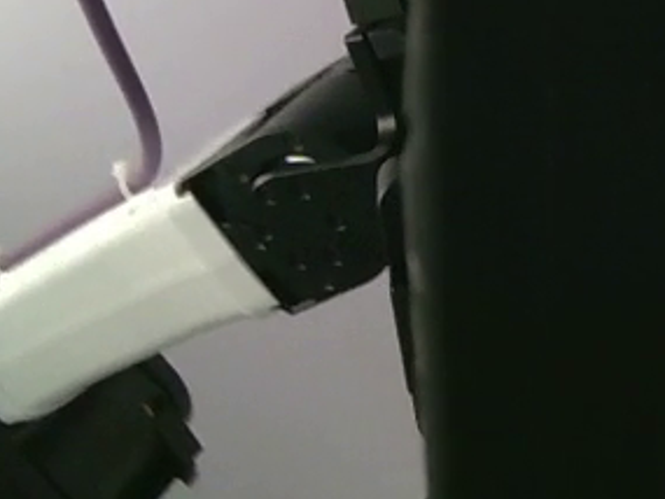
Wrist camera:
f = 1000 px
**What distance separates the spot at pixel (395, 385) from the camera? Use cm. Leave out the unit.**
87.2

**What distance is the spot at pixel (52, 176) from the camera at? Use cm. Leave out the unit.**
83.2

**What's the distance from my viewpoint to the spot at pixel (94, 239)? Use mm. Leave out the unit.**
389

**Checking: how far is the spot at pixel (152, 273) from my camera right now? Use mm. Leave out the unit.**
376

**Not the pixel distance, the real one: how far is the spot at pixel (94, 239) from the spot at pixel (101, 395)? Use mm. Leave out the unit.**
130

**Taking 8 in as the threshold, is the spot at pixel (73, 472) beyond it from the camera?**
Yes.

